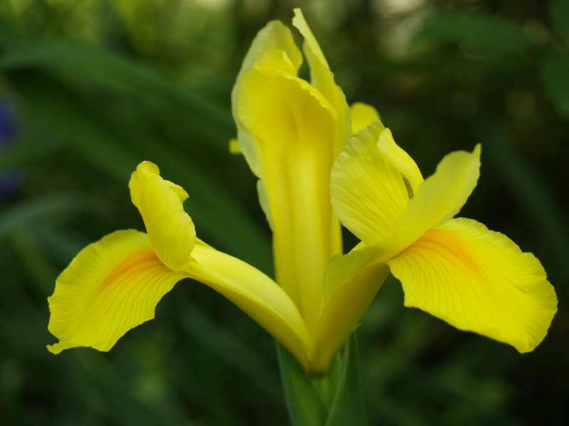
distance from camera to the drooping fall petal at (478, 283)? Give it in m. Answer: 0.130 meters
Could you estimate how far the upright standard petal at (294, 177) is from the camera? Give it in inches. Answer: 6.3 inches
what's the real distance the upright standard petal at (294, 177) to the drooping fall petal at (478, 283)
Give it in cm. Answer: 4.6 centimeters
